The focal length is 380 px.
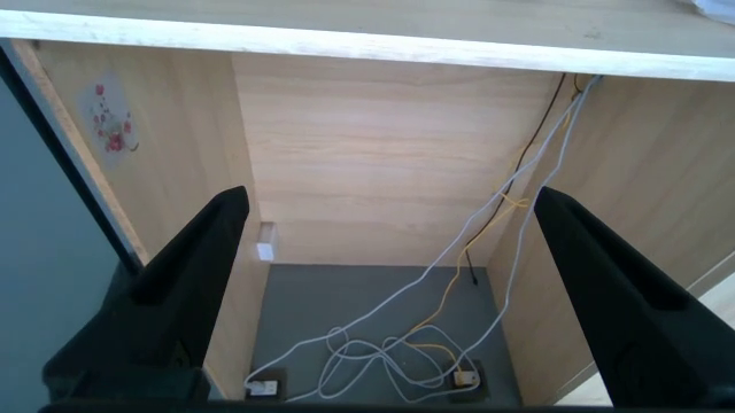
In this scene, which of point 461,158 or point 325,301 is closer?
point 461,158

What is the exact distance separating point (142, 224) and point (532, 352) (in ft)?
3.242

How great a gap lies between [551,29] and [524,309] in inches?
36.65

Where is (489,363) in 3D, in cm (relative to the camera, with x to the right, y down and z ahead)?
(36.2, 43.8, 114.2)

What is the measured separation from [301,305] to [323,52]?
1032 millimetres

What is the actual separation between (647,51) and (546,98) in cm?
65.6

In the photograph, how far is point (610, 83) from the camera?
2.535ft

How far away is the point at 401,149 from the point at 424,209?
233mm

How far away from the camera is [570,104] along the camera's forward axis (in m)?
0.867

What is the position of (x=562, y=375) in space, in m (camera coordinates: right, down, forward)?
(0.458, 0.377, 0.906)

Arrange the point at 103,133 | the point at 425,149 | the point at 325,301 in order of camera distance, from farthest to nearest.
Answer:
the point at 325,301 > the point at 425,149 > the point at 103,133

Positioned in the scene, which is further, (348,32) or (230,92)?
(230,92)

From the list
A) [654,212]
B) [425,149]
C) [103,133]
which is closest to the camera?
[103,133]

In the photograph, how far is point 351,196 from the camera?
3.523ft

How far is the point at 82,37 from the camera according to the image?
0.255 metres

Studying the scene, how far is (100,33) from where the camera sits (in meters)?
0.254

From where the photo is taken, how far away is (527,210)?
1.073 m

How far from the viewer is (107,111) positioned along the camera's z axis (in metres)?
0.362

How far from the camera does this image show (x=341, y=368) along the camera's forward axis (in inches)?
43.17

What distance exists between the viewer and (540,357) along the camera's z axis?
1.001 metres

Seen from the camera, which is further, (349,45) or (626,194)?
(626,194)

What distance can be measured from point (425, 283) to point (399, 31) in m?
1.085

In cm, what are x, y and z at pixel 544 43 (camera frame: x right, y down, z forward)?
(12.6, -12.4, 27.3)
